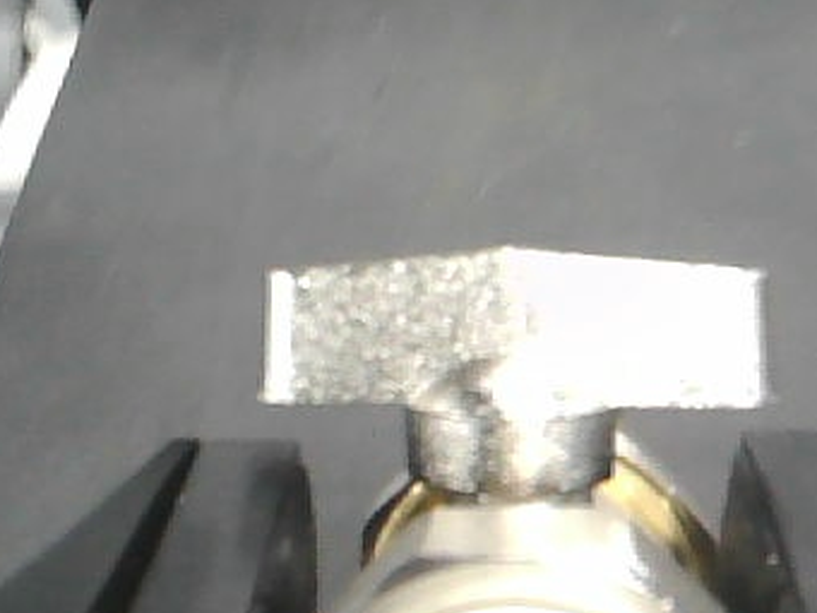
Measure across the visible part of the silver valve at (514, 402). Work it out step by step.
Actual size ≈ 2.2 cm
Endpoints: (514, 248), (514, 496)
Size in pixels = 496 - 248 = 248 px
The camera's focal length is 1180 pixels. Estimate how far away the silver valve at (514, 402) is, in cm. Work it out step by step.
Distance from the camera = focal length × actual size / size in pixels = 1180 × 2.2 / 248 = 10.5 cm
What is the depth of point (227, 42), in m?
0.819
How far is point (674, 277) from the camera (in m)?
0.117
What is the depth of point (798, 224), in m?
0.641
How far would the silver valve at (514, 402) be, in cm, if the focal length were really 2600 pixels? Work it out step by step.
Distance from the camera = focal length × actual size / size in pixels = 2600 × 2.2 / 248 = 23.1 cm
